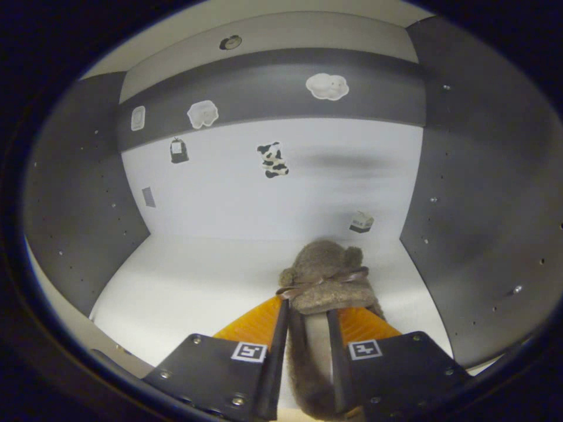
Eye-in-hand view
* **lens-to-fuzzy brown shoe at 324,281 distance:** 130 mm
* **camera proximity the surface at 202,101 vs the surface at 206,166:** the surface at 202,101
* **depth reading for the surface at 347,80:** 156 mm
